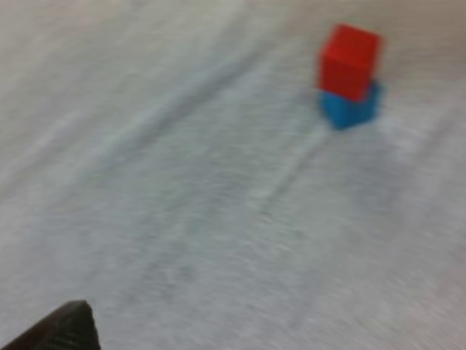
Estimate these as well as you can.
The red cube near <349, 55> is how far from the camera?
About 380 mm.
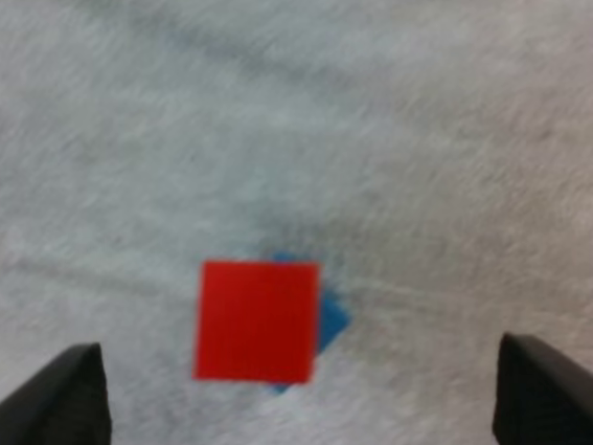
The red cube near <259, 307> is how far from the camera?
About 213 mm.
